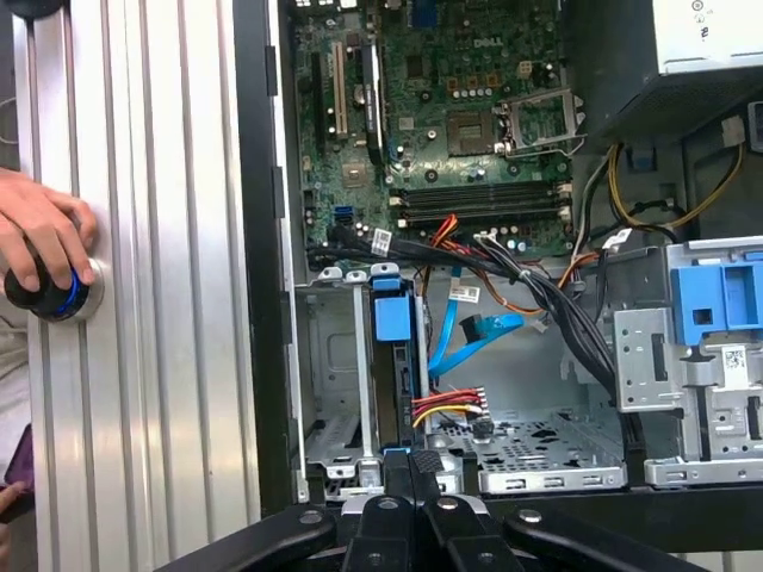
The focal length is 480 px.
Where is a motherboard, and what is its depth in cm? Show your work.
Position in the image: (441, 110)
Endpoints: (299, 129), (576, 129)
Span in the image = 576 − 299 = 277 px
Physical span ≈ 24.6 cm
Distance from the camera = focal length × physical span ÷ span in the image = 480 × 24.6 ÷ 277 = 42.6 cm
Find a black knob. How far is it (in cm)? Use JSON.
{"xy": [54, 304], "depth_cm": 43.2}
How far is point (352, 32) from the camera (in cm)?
44.0
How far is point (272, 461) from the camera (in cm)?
27.6
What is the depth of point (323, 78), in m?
0.438
